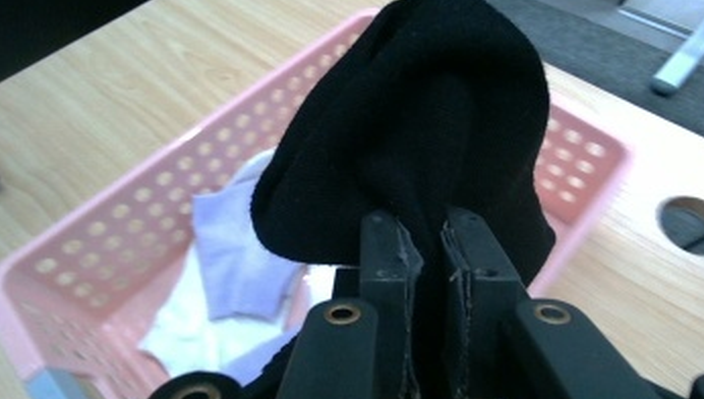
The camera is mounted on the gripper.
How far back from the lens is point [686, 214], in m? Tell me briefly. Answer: Point [686, 214] appears at a camera distance of 0.306 m.
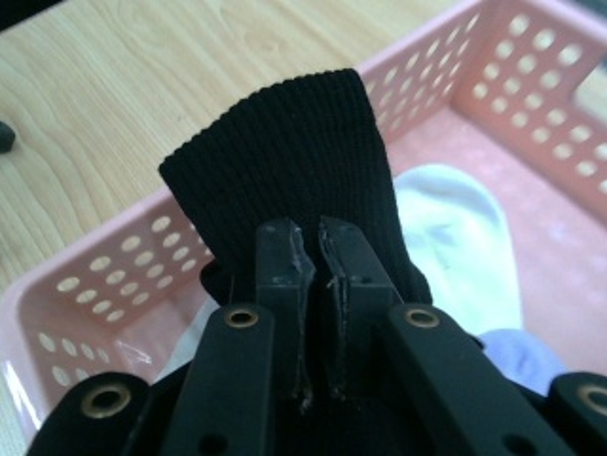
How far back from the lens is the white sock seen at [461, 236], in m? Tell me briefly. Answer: The white sock seen at [461, 236] appears at a camera distance of 0.240 m.
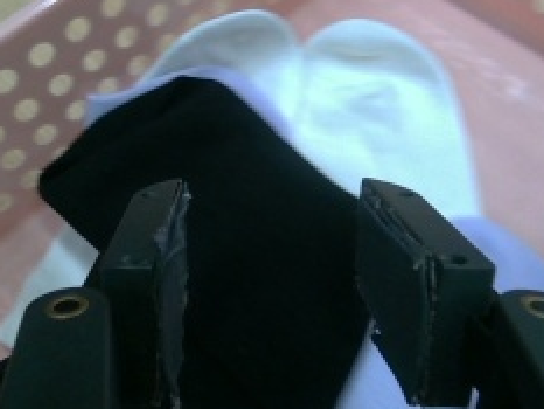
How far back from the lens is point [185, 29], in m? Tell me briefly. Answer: Point [185, 29] appears at a camera distance of 0.202 m.
